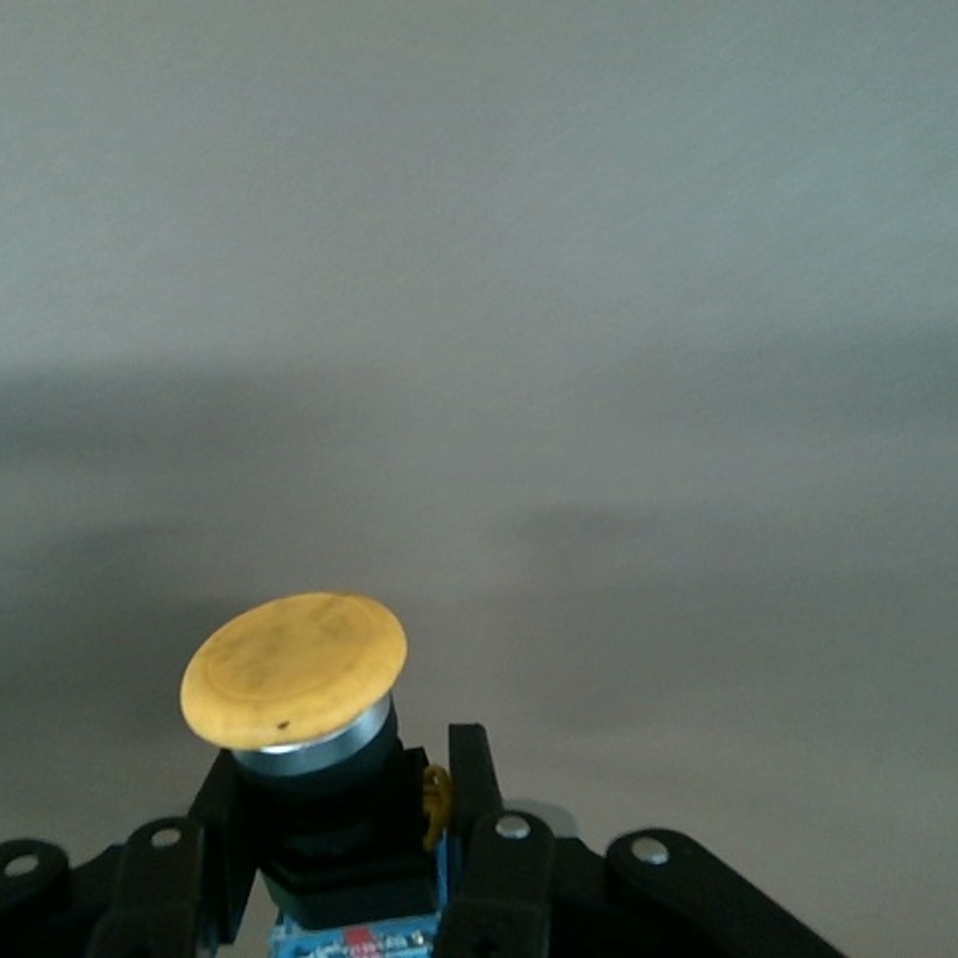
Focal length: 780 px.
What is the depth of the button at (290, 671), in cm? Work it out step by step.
Actual size ≈ 3.9 cm
Edges: (180, 693), (407, 648)
Apparent size = √((407 - 180)² + (693 - 648)²) = 231 px
Distance from the camera = focal length · actual size / apparent size = 780 · 3.9 / 231 = 13.2 cm
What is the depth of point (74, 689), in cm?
28.6
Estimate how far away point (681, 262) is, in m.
0.246
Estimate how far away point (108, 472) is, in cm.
26.7
